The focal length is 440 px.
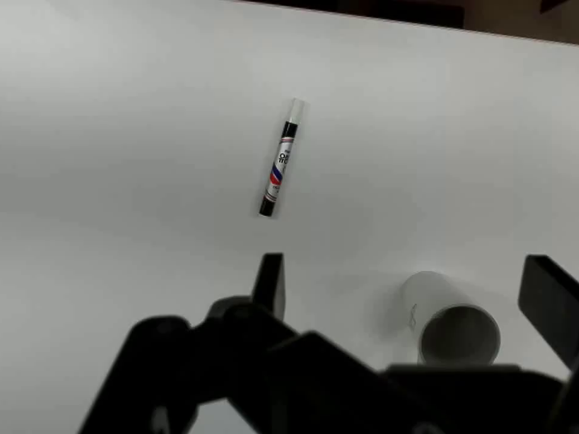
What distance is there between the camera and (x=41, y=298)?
58.3 cm

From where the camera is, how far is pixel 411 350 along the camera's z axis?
1.888 ft

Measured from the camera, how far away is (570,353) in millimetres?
125

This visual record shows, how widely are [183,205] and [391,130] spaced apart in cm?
26.7

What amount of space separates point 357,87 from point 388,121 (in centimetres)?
5.4

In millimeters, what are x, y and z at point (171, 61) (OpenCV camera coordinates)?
(-134, -178, 519)

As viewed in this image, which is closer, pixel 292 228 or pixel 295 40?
pixel 295 40

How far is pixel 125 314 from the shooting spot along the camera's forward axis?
0.582 m

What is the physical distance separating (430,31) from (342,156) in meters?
0.174

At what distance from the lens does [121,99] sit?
0.530 m

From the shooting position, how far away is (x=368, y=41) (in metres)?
0.503

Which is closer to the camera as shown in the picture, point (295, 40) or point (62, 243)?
point (295, 40)

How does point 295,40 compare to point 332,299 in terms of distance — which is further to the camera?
point 332,299

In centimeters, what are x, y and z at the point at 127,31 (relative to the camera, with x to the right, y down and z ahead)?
(-18.1, -20.9, 51.4)

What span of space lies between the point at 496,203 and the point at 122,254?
1.536 feet

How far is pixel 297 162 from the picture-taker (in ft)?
1.753

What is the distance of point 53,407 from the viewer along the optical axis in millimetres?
615

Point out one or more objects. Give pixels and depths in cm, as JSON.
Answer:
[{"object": "mug", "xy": [432, 295], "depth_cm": 46.8}]
